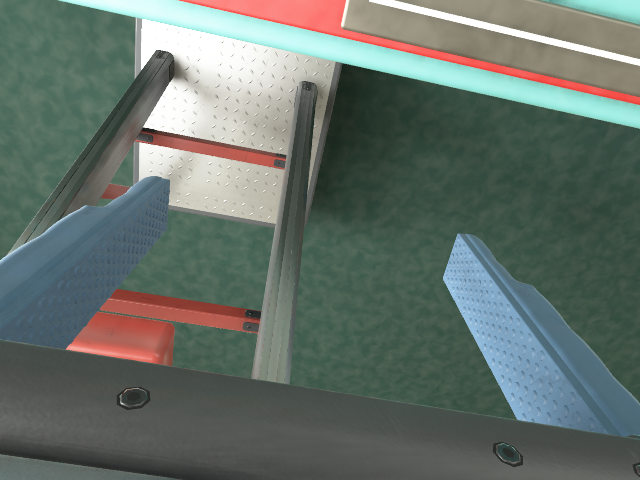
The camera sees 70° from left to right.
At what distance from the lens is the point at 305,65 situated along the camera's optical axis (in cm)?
121.9

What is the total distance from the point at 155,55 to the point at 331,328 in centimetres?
120.5

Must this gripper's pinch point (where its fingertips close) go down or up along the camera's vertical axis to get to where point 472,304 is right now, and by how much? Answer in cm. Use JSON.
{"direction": "down", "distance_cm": 2.9}

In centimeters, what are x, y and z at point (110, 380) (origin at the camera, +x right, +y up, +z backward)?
(-3.2, -2.2, -7.1)

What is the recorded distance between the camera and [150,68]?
3.639 ft

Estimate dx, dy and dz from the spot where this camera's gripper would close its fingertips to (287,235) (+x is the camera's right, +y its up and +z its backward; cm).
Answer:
(-5.3, 0.4, -59.7)

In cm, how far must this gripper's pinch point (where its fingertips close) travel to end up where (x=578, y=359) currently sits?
11.7

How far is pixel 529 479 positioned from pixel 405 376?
2.081 metres

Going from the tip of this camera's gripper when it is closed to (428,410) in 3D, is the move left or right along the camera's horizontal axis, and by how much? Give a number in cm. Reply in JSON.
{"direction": "right", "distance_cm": 2.2}

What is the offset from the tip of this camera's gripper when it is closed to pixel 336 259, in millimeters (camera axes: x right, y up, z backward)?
(66, -78, -1530)

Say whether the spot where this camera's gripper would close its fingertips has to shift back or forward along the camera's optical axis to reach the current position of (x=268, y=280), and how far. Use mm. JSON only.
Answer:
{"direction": "forward", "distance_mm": 528}

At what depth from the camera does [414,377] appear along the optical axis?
2.044m

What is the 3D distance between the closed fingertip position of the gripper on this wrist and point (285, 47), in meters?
0.523

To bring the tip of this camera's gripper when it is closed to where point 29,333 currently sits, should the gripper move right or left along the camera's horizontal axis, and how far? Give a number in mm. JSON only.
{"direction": "left", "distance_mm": 63}

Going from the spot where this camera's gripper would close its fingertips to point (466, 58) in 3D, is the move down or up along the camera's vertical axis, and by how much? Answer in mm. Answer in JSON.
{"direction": "up", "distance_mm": 252}

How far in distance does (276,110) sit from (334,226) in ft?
1.740

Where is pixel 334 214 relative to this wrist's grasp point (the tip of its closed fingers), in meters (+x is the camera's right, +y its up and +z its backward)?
(0.055, 0.087, -1.438)

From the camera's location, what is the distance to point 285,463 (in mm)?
63

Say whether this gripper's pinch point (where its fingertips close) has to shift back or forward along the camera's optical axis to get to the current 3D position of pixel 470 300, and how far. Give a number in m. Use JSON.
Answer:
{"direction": "back", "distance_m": 0.028}

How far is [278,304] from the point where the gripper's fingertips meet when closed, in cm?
50.3
